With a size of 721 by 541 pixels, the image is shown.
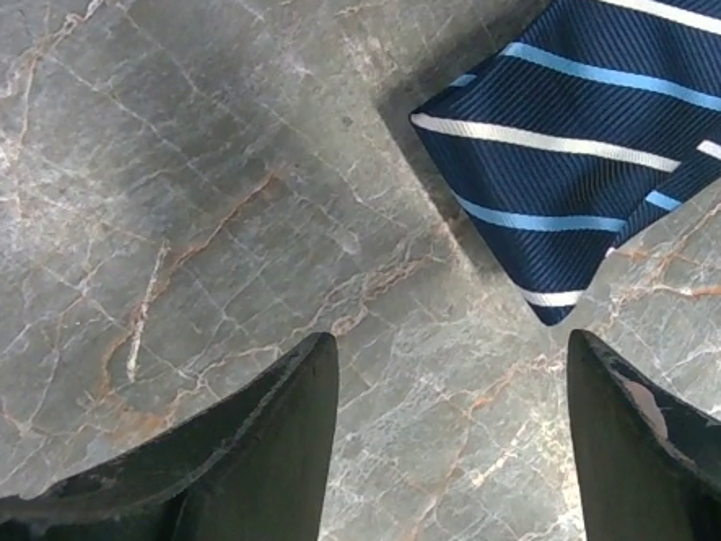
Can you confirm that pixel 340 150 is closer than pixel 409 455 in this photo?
Yes

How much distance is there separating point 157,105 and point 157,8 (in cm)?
1.9

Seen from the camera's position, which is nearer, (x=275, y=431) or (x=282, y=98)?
(x=275, y=431)

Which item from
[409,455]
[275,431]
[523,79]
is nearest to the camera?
[275,431]

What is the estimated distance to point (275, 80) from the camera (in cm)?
15.6

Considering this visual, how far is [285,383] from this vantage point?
4.44 inches

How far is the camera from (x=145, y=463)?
0.09 metres

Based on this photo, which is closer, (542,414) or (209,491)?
(209,491)

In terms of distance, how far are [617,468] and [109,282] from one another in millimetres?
115

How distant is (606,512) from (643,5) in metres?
0.12

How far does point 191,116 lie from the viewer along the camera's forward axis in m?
0.15

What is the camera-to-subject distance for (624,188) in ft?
0.55

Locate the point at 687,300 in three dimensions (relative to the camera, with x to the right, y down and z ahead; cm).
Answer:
(9.8, 0.9, 19.9)

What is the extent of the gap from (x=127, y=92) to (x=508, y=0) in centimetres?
8.7

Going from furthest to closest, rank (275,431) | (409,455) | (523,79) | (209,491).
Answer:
(409,455), (523,79), (275,431), (209,491)

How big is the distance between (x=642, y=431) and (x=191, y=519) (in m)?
0.06

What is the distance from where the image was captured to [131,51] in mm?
149

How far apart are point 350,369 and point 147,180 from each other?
0.217 feet

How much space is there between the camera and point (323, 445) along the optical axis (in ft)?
0.43

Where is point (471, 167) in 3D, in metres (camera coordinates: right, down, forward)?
(0.024, -0.023, 0.152)

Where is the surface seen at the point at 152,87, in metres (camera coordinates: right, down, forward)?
(-0.042, -0.038, 0.151)

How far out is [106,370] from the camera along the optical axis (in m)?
0.17

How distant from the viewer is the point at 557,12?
0.507ft
